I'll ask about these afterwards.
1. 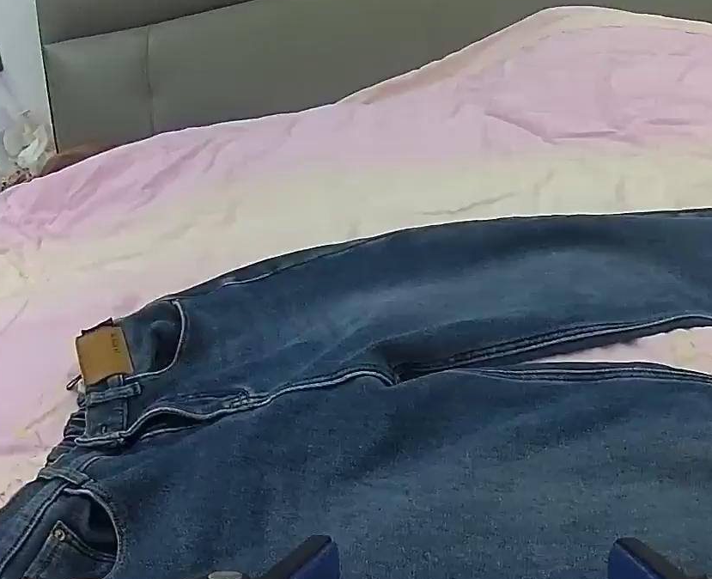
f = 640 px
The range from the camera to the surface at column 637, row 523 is 0.352 m.
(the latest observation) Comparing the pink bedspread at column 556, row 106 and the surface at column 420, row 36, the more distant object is the surface at column 420, row 36.
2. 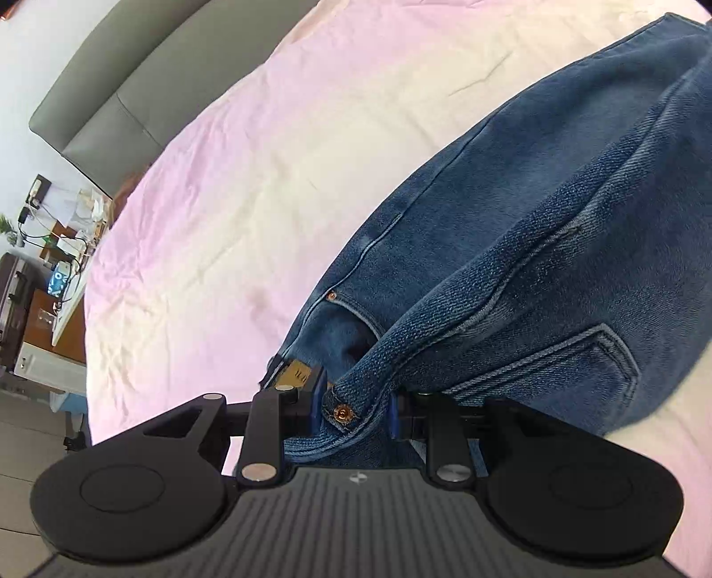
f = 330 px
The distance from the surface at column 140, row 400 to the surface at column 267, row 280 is 0.274 m.
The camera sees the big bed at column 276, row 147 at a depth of 0.444 m.
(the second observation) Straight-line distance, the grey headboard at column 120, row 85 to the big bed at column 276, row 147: 0.779 m.
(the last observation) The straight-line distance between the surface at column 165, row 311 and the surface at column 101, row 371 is 0.203 m.
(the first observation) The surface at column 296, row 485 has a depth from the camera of 0.426 m.
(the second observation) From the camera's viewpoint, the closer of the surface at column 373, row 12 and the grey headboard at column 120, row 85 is the surface at column 373, row 12.
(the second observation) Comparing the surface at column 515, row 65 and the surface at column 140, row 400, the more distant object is the surface at column 140, row 400.
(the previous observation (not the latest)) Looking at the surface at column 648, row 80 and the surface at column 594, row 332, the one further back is the surface at column 648, row 80.
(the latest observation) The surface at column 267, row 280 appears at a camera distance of 0.360 m.
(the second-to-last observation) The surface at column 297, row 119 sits 1.101 m from the camera.
